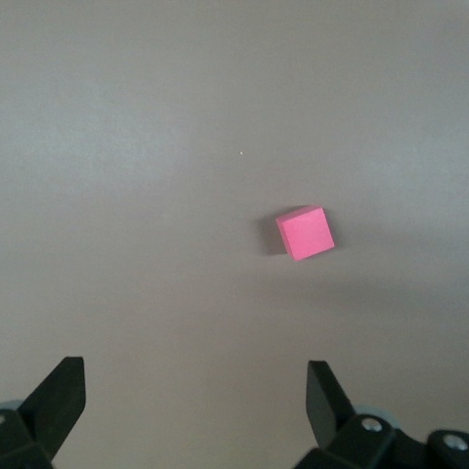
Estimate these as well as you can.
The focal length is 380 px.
quick one: wrist camera frame, up or down for the fingers to point at the pink cube Answer: up
Robot self-check: advance 300 mm in gripper direction; still short of the pink cube? (Y/N) Answer: Y
Is the pink cube on the gripper's right or left side? Answer: right
